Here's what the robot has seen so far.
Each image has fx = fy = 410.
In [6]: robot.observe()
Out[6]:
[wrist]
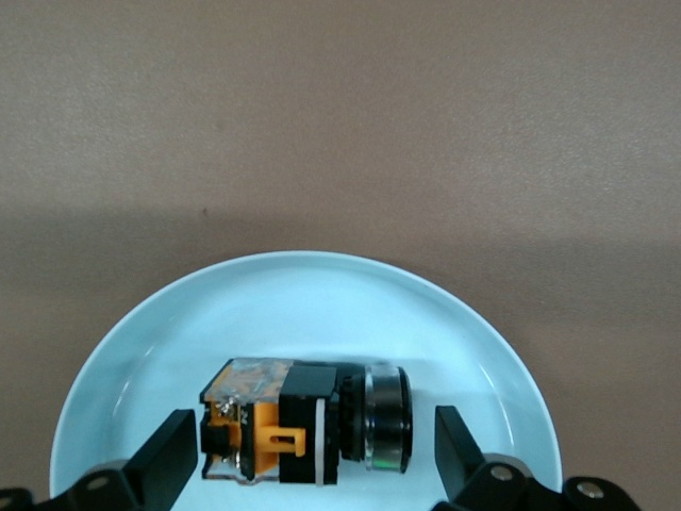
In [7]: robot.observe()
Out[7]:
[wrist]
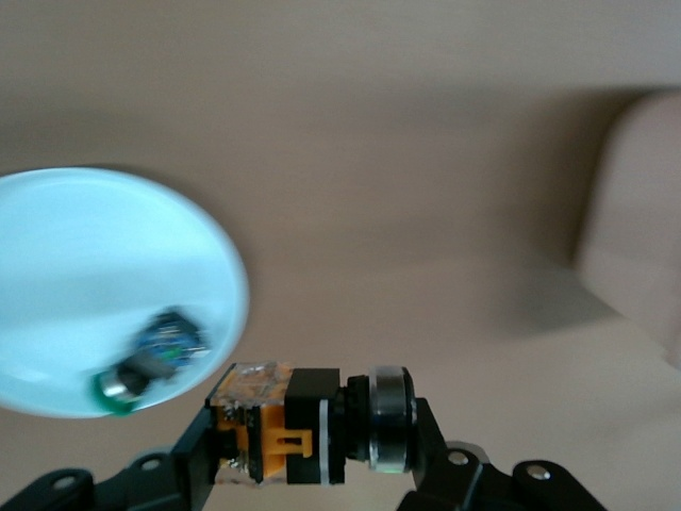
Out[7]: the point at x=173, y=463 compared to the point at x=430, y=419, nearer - the point at x=173, y=463
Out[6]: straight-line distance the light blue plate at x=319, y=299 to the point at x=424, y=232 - 46 mm
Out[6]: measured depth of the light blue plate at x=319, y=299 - 154 mm
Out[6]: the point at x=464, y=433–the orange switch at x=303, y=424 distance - 50 mm
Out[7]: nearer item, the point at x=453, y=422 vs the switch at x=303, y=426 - the switch at x=303, y=426
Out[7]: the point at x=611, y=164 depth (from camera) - 357 mm
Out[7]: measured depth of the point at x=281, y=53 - 257 mm
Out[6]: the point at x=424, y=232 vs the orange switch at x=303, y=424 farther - the point at x=424, y=232
